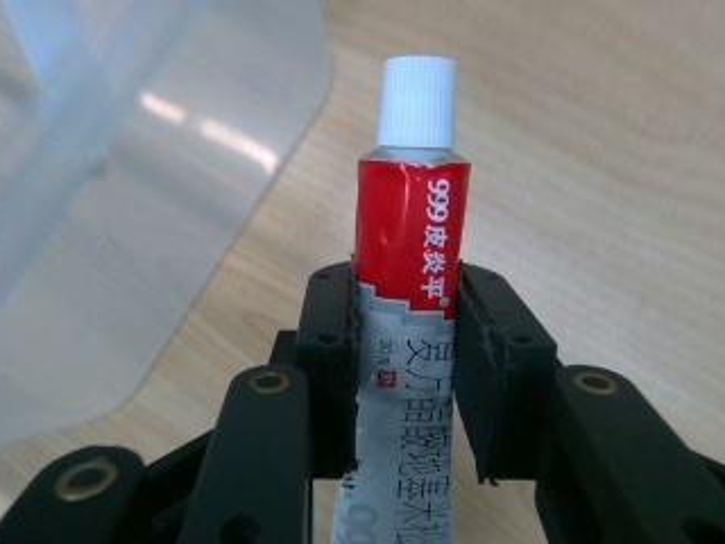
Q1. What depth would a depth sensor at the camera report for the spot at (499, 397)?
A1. 7.5 centimetres.

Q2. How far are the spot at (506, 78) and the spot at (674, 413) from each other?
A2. 13.0 centimetres.

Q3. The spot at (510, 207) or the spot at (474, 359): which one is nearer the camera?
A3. The spot at (474, 359).

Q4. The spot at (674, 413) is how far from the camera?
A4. 16.0 centimetres.

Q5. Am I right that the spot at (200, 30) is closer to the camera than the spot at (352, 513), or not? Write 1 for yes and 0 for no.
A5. 0

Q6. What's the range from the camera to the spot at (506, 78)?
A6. 18.4 centimetres.

